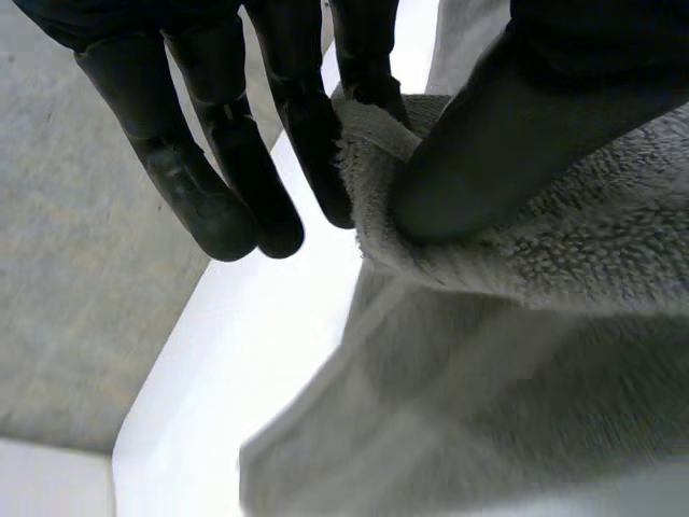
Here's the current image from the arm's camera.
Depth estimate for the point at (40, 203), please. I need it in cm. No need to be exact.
approximately 52 cm
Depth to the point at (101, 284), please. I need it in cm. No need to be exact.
approximately 57 cm
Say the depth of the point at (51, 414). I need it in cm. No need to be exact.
approximately 57 cm
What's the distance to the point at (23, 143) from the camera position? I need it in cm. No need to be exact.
approximately 50 cm
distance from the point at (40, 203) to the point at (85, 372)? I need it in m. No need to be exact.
approximately 0.24 m
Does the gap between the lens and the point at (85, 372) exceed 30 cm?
yes
